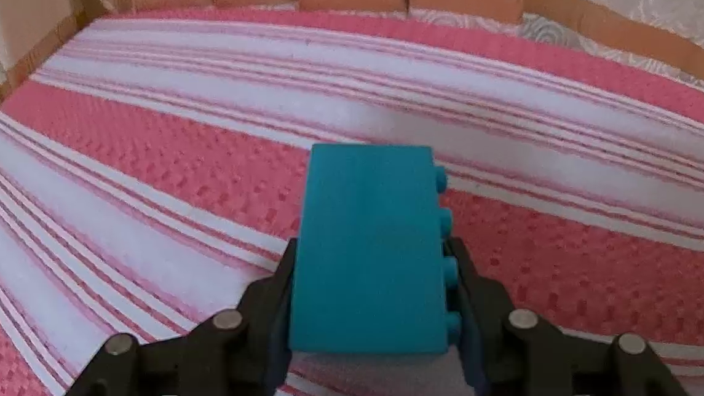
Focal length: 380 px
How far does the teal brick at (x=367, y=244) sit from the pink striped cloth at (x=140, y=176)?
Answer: 15.4 cm
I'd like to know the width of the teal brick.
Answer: 3.6 cm
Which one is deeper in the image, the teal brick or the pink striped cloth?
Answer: the pink striped cloth
